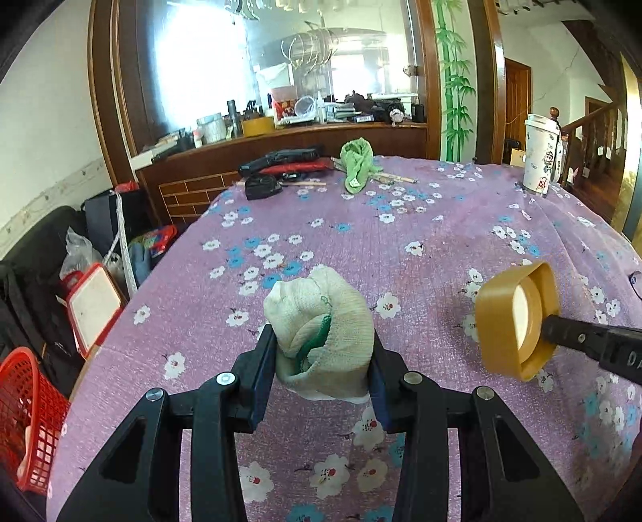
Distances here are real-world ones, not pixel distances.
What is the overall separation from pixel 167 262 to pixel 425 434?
0.34 m

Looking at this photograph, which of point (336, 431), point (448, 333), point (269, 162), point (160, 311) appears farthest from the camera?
point (269, 162)

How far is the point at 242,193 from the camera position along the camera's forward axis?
17.61 inches

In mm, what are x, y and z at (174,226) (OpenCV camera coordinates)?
(-585, -166, 863)

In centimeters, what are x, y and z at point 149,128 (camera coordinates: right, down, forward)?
(-83.0, -67.6, 84.4)

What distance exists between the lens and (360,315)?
0.09 m

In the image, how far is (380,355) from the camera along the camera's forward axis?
0.09m

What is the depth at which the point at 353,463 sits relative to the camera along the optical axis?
0.354 ft

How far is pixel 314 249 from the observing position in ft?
0.93

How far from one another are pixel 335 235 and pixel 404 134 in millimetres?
560

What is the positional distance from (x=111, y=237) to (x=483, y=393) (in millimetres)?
1159

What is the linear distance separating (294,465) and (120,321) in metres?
0.24

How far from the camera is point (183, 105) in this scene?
2.698 ft

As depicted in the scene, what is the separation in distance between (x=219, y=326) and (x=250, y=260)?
97 millimetres

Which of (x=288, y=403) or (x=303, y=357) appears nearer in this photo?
(x=303, y=357)

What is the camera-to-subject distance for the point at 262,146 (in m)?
0.70

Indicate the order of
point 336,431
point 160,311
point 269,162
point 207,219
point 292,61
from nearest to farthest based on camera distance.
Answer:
1. point 336,431
2. point 160,311
3. point 207,219
4. point 269,162
5. point 292,61

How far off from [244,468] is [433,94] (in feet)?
2.94

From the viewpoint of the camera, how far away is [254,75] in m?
0.71

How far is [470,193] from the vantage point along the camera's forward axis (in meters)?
0.39

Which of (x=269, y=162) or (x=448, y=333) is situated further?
(x=269, y=162)

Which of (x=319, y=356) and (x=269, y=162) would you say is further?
(x=269, y=162)

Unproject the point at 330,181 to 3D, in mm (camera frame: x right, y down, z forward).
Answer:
(20, -169, 464)
